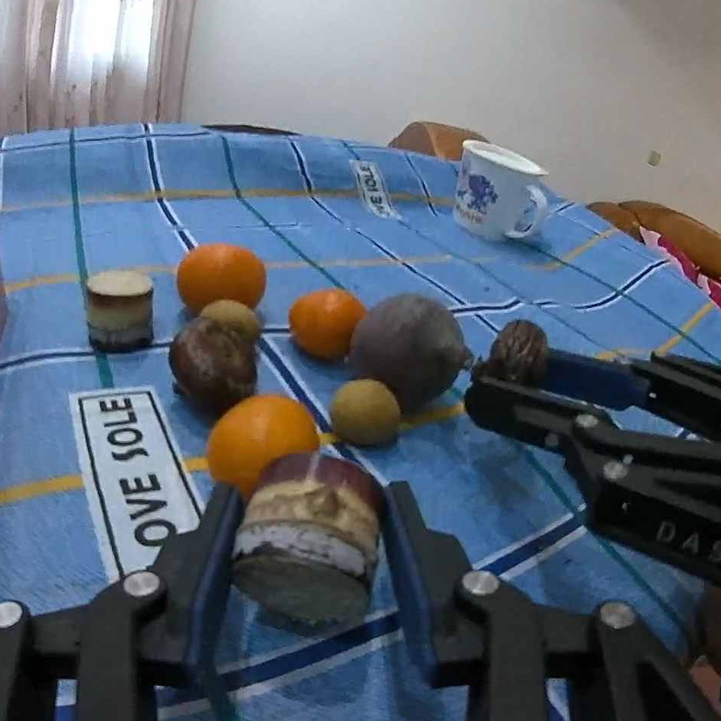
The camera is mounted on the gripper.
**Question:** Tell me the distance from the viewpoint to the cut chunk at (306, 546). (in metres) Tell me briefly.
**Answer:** From where the picture was taken, the cut chunk at (306, 546) is about 0.089 m away.

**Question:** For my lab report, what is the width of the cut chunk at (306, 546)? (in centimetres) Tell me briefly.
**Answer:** The cut chunk at (306, 546) has a width of 3.1 cm.

